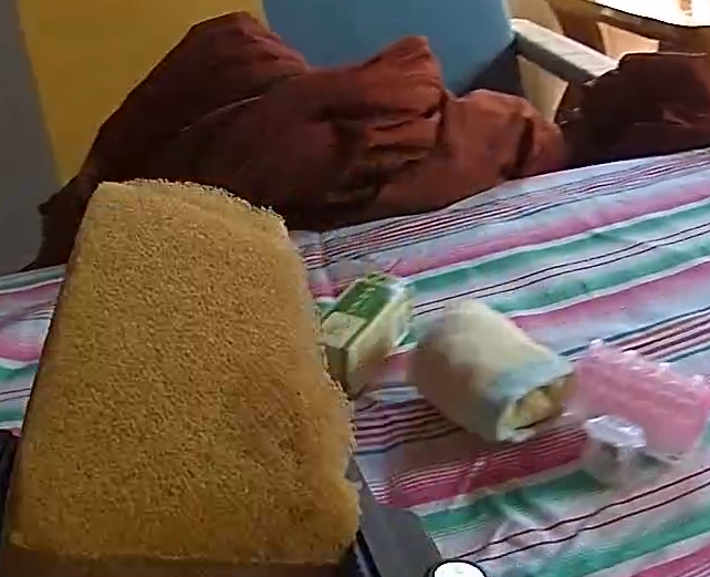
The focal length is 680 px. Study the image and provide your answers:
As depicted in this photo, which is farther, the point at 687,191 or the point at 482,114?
the point at 482,114

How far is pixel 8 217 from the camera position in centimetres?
99.8

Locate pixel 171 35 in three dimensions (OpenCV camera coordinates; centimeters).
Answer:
(-25.9, -37.7, 93.7)

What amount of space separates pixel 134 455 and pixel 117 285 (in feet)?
0.109

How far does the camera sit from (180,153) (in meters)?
0.478

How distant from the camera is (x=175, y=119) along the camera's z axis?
521mm

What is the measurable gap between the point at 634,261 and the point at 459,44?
0.674m

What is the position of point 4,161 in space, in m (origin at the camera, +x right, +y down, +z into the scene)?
(-0.552, -0.206, 0.971)

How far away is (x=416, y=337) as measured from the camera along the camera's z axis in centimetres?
37.9

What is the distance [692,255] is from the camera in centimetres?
40.3

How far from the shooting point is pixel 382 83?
1.528ft

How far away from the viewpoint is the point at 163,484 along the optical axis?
0.082m

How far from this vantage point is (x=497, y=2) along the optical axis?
0.983 metres

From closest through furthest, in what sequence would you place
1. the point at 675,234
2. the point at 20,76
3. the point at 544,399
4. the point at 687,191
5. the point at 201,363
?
the point at 201,363 < the point at 544,399 < the point at 675,234 < the point at 687,191 < the point at 20,76

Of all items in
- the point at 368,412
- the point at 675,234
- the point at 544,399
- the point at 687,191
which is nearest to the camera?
the point at 544,399

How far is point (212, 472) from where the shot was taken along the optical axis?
0.280ft

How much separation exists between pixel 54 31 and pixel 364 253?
0.747 metres

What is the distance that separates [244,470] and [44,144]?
102.5 cm

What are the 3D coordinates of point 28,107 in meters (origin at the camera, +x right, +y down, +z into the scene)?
(-0.501, -0.287, 0.950)

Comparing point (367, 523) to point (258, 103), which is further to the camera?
point (258, 103)

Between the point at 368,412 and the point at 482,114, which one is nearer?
the point at 368,412

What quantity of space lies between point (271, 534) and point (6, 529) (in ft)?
0.111

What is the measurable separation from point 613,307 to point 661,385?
0.106 metres
